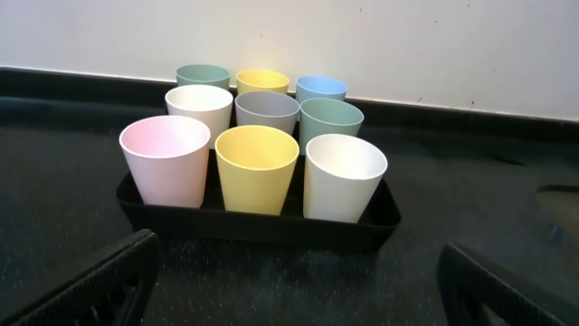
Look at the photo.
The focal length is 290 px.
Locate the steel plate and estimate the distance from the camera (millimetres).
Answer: no steel plate in this image
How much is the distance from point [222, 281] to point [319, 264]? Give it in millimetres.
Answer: around 87 millimeters
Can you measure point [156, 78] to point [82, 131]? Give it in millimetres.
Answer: around 133 millimeters
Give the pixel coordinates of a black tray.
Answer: [258, 229]
